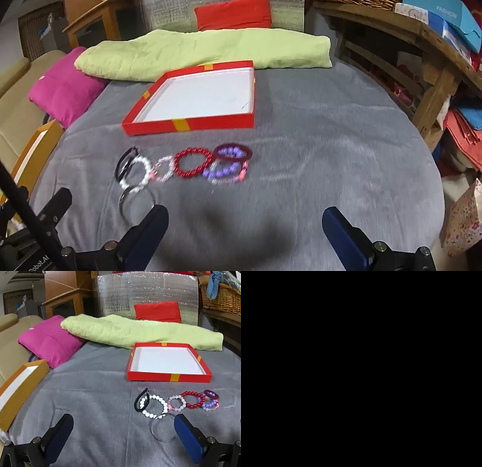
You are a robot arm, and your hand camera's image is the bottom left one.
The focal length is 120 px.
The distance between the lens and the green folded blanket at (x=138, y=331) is 22.2 in.
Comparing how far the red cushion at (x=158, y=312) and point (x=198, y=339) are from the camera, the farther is the red cushion at (x=158, y=312).
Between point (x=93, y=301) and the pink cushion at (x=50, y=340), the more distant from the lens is point (x=93, y=301).
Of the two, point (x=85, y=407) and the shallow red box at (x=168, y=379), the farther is the shallow red box at (x=168, y=379).
